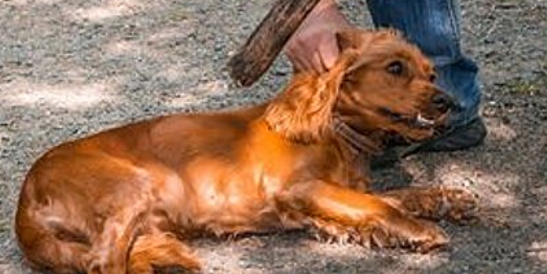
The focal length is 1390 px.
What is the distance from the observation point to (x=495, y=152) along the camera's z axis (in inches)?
182

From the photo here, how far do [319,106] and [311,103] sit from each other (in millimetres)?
29

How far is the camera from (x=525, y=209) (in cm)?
422

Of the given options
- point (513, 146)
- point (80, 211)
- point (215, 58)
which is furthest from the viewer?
point (215, 58)

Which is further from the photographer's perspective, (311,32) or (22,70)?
(22,70)

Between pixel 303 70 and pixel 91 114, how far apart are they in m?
1.17

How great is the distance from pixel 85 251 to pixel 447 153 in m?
1.39

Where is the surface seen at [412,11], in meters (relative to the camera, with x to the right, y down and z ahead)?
(0.45, -0.40, 4.46)

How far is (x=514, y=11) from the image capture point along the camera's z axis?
227 inches

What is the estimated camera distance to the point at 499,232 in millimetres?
4097

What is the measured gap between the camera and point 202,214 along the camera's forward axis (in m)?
4.02

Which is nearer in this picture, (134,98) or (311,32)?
(311,32)

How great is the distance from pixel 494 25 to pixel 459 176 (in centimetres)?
135

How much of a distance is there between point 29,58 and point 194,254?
73.7 inches

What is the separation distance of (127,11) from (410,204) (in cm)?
224

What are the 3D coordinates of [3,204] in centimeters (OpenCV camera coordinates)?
(-85, 21, 440)

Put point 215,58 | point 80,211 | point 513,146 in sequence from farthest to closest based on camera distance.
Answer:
point 215,58, point 513,146, point 80,211

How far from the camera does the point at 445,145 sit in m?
4.58

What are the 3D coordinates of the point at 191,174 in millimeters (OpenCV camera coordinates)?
(-235, 107, 4000)

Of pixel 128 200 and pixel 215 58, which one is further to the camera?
pixel 215 58

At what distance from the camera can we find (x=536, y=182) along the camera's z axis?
4.38 meters

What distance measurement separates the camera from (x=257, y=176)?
402 centimetres

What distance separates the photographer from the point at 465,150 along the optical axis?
15.2 feet
